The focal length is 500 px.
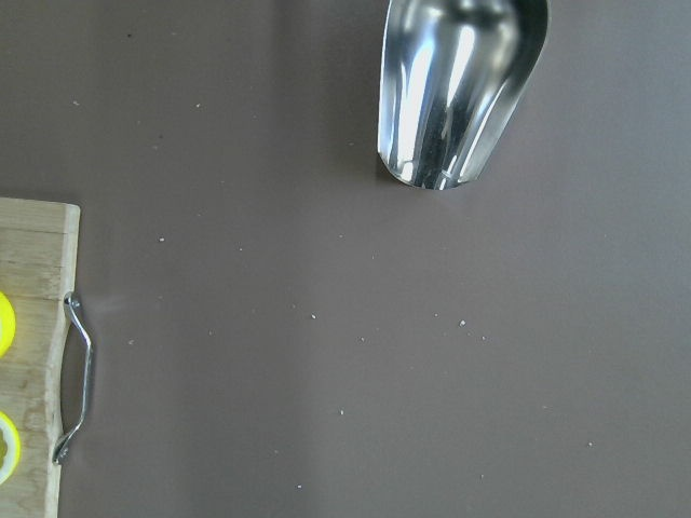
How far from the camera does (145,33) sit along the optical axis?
345 millimetres

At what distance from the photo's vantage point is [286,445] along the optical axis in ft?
1.132

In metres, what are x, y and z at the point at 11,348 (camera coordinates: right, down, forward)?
(-0.224, 0.061, 0.332)

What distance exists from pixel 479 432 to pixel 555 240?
14.1 centimetres

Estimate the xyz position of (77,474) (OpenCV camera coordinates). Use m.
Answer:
(-0.188, 0.152, 0.348)

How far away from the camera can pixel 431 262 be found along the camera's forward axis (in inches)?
13.48

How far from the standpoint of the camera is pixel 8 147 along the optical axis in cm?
34.7

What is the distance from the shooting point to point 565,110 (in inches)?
13.36

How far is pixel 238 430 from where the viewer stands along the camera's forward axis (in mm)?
346

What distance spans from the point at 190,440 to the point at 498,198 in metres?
0.270

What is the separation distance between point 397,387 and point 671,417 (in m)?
0.188

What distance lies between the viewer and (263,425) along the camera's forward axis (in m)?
0.345

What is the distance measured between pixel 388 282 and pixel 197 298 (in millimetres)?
133

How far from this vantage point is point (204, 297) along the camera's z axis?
0.345 meters

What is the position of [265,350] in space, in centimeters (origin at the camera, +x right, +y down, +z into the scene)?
(-5.6, 6.4, 34.5)

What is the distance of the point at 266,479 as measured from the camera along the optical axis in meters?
0.346

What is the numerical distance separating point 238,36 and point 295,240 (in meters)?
0.146

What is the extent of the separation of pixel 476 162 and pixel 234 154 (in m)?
0.162
